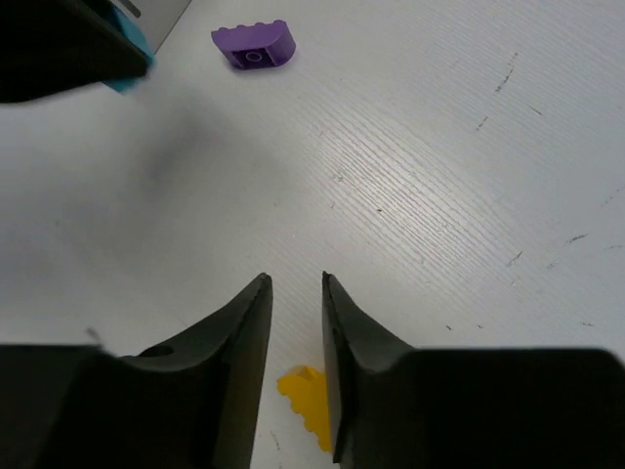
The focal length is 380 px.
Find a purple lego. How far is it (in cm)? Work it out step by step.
Location: (259, 46)
Edges: (222, 50), (293, 41)
Apparent size = sqrt((293 - 222)**2 + (50 - 41)**2) = 72 px
Physical size ~ 5.9 cm
Distance from the camera = focal length * physical size / apparent size = 380 * 5.9 / 72 = 31.1 cm
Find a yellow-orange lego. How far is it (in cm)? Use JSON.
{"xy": [303, 385], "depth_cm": 27.0}
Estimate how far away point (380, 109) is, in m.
0.31
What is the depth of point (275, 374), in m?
0.31
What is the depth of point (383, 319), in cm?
29.2
